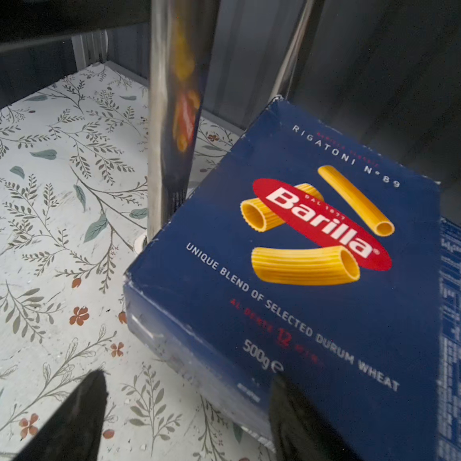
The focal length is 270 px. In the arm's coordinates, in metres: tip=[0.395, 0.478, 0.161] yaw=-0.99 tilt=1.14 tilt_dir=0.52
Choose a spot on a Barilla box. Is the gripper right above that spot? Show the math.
Barilla box: pixel (286, 276)
Spot straight below the gripper: (167, 428)
Error right in the picture ≈ 0.051 m
Error up in the picture ≈ 0.053 m
Picture right, in the arm's axes = (cos(yaw), sin(yaw)) = (cos(-0.99), sin(-0.99)) = (0.549, -0.836)
Picture up, in the arm's axes = (-sin(yaw), cos(yaw)) = (0.836, 0.549)
Move = error right × picture right + error up × picture up = 0.051 × (0.549, -0.836) + 0.053 × (0.836, 0.549) = (0.072, -0.014) m
Target = tip + move = (0.395, 0.478) + (0.072, -0.014) = (0.467, 0.464) m
Distance to move = √(0.072² + (-0.014)²) = 0.073 m
Lined up (within 0.02 m)? 0.073 ≥ 0.02, so no
